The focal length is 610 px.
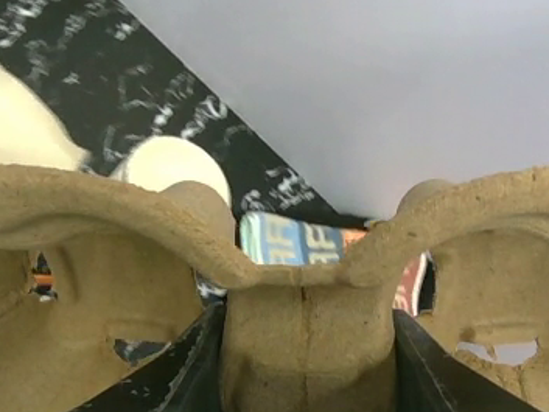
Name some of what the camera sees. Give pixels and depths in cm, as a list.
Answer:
- brown pulp cup carrier (308, 358): 11.5 cm

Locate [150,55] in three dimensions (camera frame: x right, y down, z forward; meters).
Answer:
(-0.144, -0.175, 0.729)

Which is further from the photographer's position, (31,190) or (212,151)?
(212,151)

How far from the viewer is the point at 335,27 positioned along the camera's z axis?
0.635 metres

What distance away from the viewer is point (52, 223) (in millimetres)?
119

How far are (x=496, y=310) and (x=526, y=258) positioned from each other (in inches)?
0.68

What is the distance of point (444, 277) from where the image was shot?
14.9 centimetres

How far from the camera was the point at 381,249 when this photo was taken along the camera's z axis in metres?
0.107

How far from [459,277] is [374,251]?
0.051m

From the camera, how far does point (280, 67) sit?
700 mm

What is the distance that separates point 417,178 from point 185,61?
31.2 cm

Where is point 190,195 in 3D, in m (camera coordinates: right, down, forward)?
(-0.018, -0.002, 0.131)

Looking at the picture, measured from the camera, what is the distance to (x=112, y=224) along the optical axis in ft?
0.380

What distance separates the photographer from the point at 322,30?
64.4 centimetres

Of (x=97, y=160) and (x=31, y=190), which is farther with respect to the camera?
(x=97, y=160)

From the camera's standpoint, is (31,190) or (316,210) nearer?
(31,190)

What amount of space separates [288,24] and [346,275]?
1.919ft

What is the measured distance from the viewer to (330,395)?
0.378 ft
